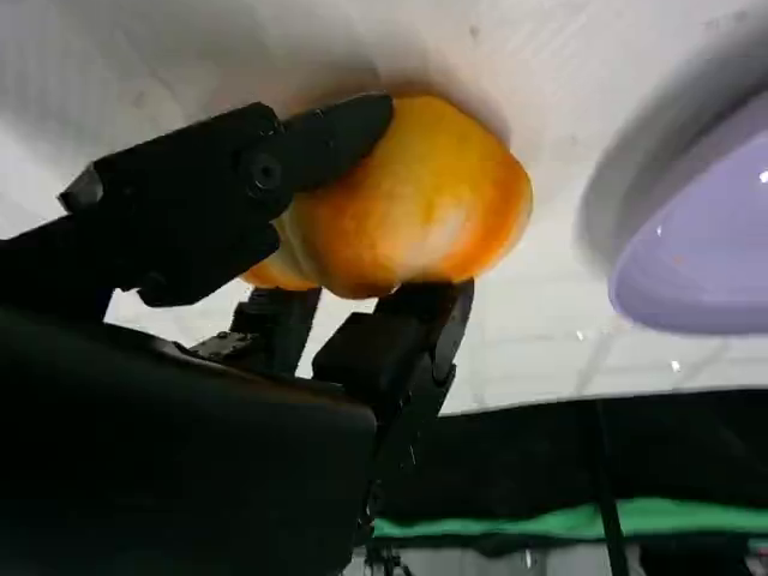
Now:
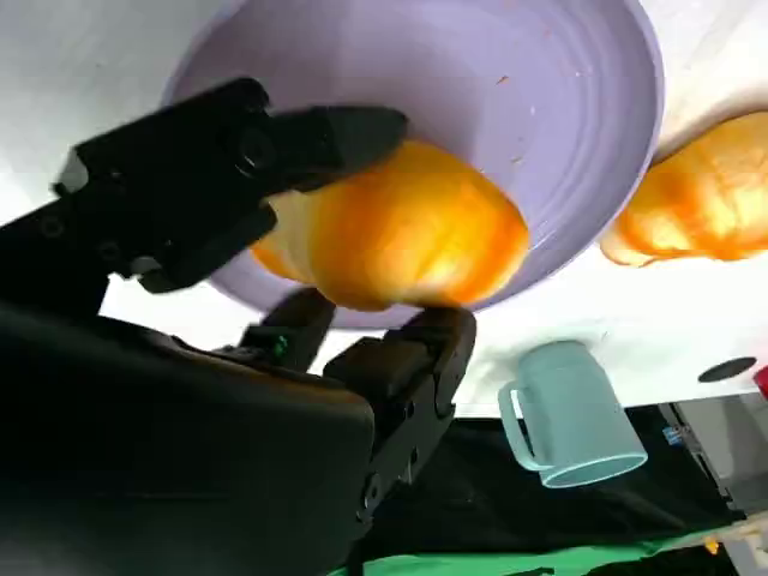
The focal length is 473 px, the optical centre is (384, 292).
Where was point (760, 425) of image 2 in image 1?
out of view
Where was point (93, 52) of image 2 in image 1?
[575, 126]
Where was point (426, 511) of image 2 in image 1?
[680, 460]
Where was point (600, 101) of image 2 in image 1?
out of view
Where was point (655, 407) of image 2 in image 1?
out of view
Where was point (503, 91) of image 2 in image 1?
out of view
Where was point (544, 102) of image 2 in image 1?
out of view
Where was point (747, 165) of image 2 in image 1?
out of view
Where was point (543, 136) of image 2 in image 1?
out of view
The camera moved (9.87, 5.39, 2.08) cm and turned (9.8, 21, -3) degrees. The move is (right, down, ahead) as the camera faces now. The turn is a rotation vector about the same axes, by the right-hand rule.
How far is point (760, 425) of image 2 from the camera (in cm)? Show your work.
Match in image 1: out of view, so can't triangulate
Estimated depth: about 172.0 cm
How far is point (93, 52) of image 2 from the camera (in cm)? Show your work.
Match in image 1: (575, 126)
Lens distortion: small
With the camera's turn undone = (575, 126) rotated by (-9.8, -21, 3) degrees = (394, 227)
Shift in x = 394 - 93 = 301 px
Pixels from centre = 394 - 384 = 10 px
Depth = (focal length * move right - pixels from centre * move ahead) / shift = (473 * 9.87 - 10 * 2.08) / 301 = (4668.51 - 20.8) / 301 = 4647.71 / 301 = 15.4 cm
